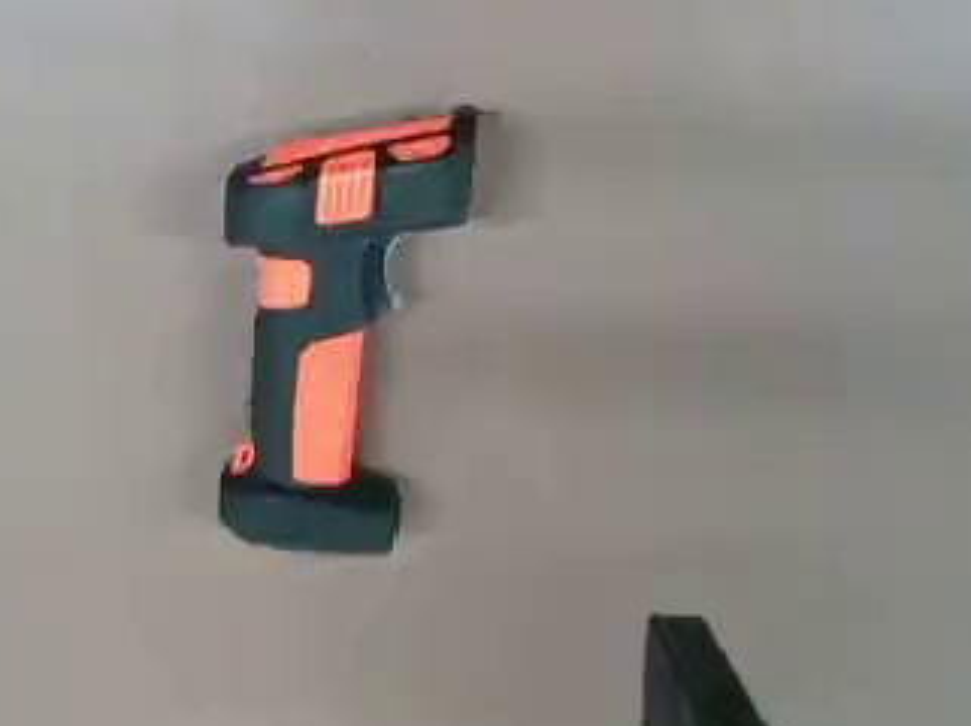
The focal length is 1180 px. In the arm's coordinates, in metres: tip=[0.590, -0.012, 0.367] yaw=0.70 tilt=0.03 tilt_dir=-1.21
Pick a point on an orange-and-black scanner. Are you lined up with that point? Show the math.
Orange-and-black scanner: pixel (316, 325)
Going straight down, the gripper lands at: (369, 257)
Error right in the picture ≈ -0.021 m
Error up in the picture ≈ -0.028 m
Picture right, in the arm's axes = (cos(yaw), sin(yaw)) = (cos(0.70), sin(0.70)) = (0.765, 0.644)
Picture up, in the arm's axes = (-sin(yaw), cos(yaw)) = (-0.644, 0.765)
Move = error right × picture right + error up × picture up = -0.021 × (0.765, 0.644) + (-0.028) × (-0.644, 0.765) = (0.002, -0.035) m
Goal = tip + move = (0.590, -0.012) + (0.002, -0.035) = (0.592, -0.047) m
Length of the move = √(0.002² + (-0.035)²) = 0.035 m
Lined up (within 0.02 m)? 0.035 ≥ 0.02, so no
